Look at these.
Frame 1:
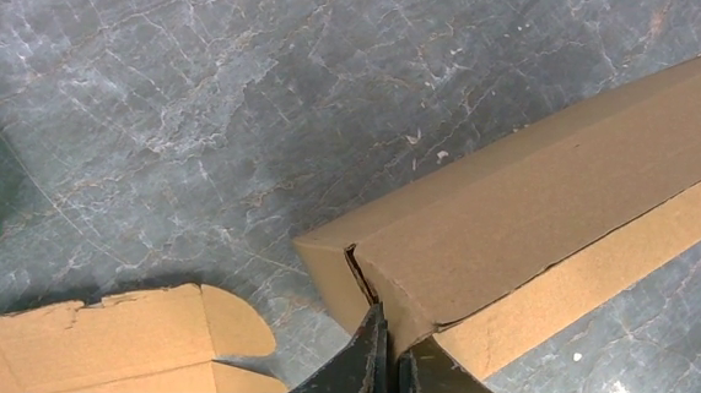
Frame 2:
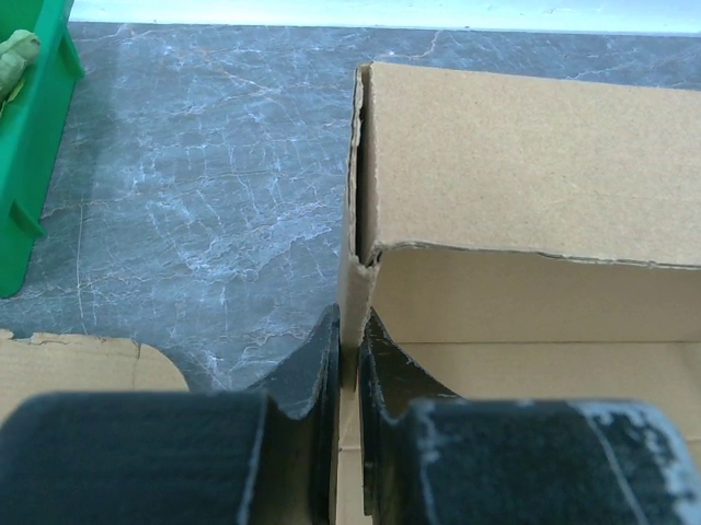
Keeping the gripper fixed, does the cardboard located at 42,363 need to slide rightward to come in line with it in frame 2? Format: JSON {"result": true}
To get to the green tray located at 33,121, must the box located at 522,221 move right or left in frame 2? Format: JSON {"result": "left"}
